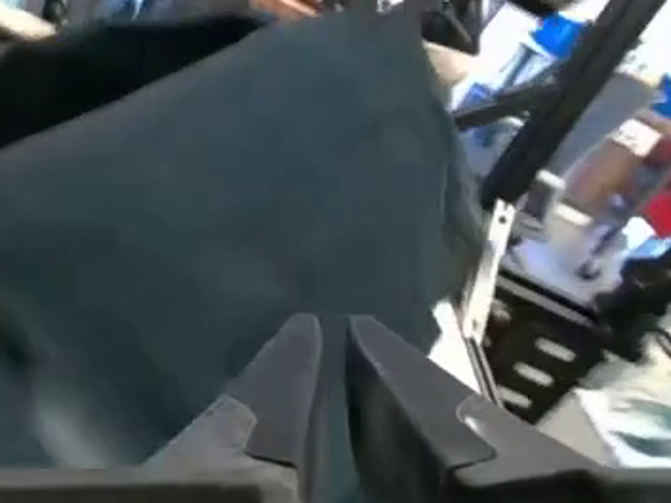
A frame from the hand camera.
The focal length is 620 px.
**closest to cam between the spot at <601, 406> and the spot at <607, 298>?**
spot at <607, 298>

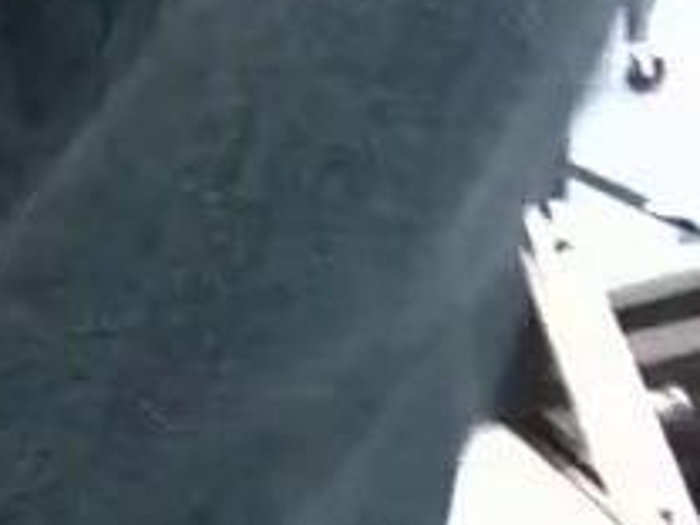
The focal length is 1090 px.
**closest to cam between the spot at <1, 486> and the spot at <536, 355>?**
spot at <1, 486>

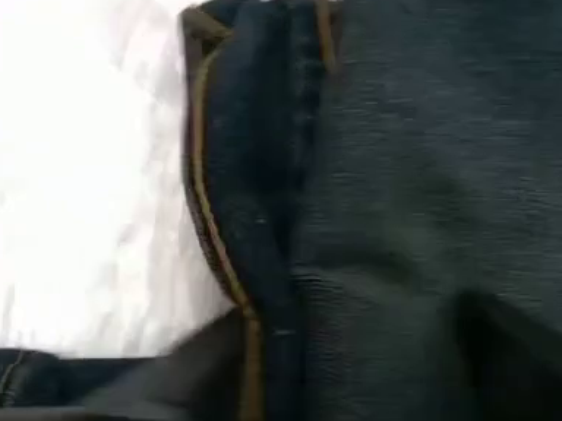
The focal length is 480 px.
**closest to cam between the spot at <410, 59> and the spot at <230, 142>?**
spot at <230, 142>

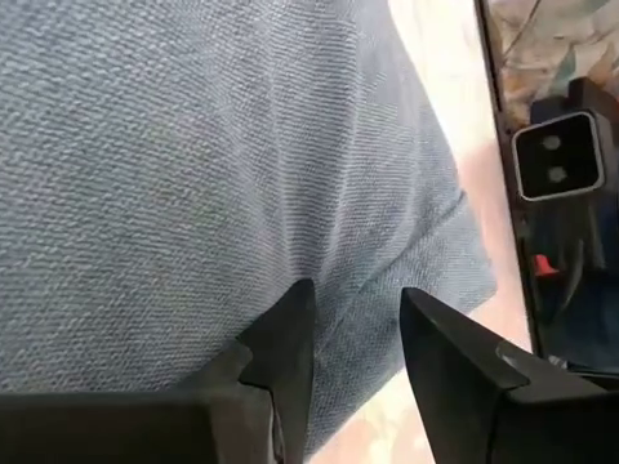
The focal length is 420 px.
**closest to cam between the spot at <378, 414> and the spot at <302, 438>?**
spot at <302, 438>

